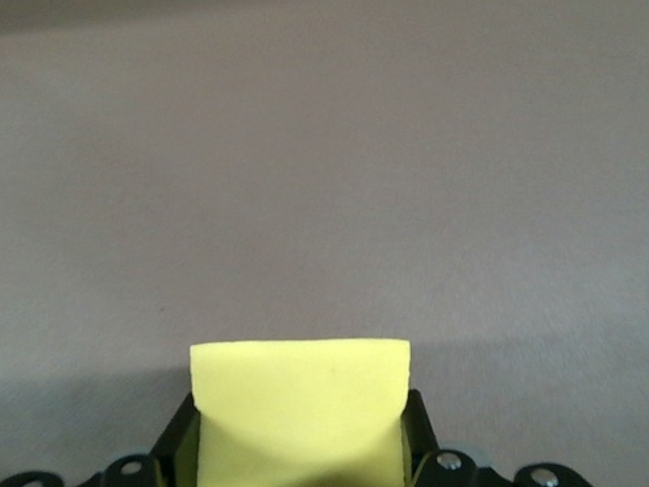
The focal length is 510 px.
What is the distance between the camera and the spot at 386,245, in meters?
The spot at 386,245 lies at roughly 0.242m from the camera.
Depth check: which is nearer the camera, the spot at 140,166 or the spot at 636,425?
Looking at the spot at 140,166 and the spot at 636,425, the camera sits closer to the spot at 636,425.
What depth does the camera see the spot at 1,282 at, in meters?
The spot at 1,282 lies at roughly 0.241m from the camera.
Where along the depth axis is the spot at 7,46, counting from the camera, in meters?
The camera's distance to the spot at 7,46 comes out to 0.272m.
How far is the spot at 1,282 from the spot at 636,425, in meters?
The distance separating the spot at 1,282 and the spot at 636,425 is roughly 0.294m.
